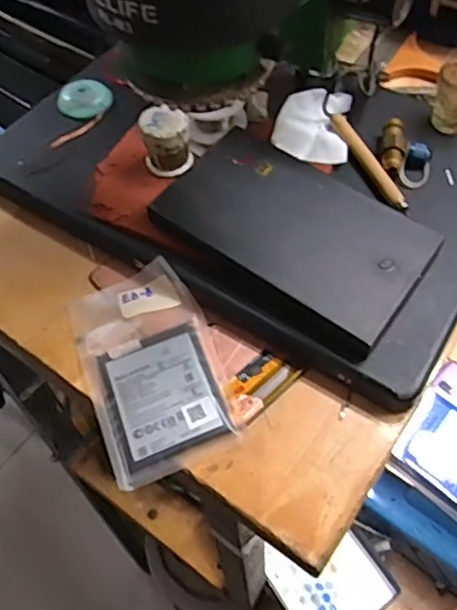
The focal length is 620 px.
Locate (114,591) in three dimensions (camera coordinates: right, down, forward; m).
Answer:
(-0.227, 0.569, 1.327)

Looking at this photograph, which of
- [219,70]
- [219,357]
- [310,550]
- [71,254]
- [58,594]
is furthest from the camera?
[58,594]

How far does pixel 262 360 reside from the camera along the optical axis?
0.41 m

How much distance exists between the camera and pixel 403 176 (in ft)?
1.48

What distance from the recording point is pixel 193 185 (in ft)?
1.41

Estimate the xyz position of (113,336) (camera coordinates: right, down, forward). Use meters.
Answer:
(-0.075, 0.019, 0.415)

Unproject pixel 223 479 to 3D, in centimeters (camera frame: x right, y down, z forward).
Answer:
(-0.2, 9.9, 37.0)

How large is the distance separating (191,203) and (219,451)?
16.2 centimetres

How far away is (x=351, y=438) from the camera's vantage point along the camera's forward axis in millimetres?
378

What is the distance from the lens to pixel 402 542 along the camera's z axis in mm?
670

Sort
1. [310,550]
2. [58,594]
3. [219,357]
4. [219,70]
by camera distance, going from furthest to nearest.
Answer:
[58,594]
[219,357]
[310,550]
[219,70]

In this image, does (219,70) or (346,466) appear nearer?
(219,70)

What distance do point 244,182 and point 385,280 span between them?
122mm

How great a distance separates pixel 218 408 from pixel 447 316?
156 millimetres

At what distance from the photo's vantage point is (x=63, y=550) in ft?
4.44

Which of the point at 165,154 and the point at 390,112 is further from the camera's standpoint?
the point at 390,112

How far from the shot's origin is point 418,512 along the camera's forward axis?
2.141 ft

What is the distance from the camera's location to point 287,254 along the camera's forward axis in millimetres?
403

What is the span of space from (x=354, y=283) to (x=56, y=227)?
231 mm

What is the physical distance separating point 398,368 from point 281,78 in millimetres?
261

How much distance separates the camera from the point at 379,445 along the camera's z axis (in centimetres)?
37.3

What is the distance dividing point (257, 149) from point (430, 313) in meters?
0.17

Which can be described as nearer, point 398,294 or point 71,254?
point 398,294
